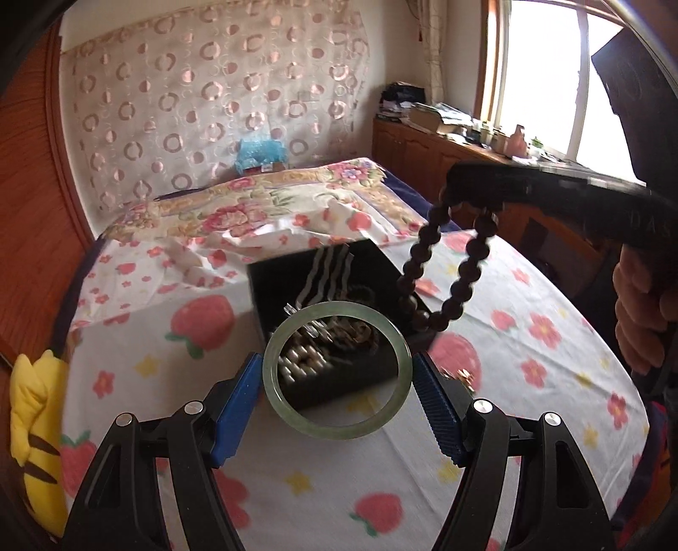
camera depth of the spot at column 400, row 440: 0.17 m
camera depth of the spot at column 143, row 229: 0.85 m
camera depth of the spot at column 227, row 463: 0.15 m
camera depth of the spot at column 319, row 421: 0.18 m
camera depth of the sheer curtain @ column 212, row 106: 1.32 m
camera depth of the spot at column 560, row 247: 1.04 m
